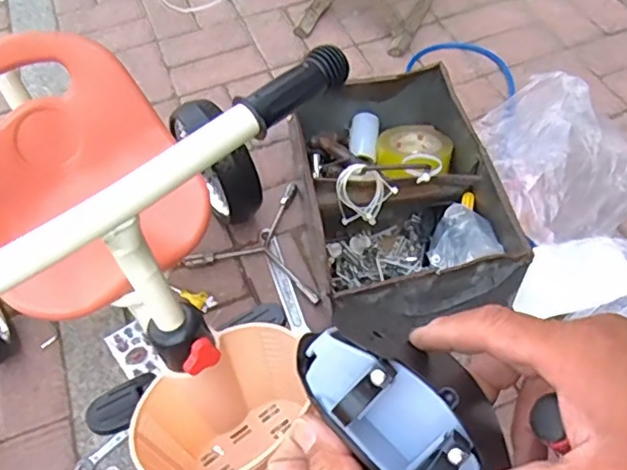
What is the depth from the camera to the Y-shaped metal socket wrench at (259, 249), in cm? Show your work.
Opposite edges: (182, 261), (320, 302)
Real span across the line of sight: about 23.9 cm
Span in pixels = sqrt((320 - 182)^2 + (302 - 261)^2) = 144 px
Focal length: about 600 px
Depth = focal length * real span / span in pixels = 600 * 23.9 / 144 = 99.6 cm
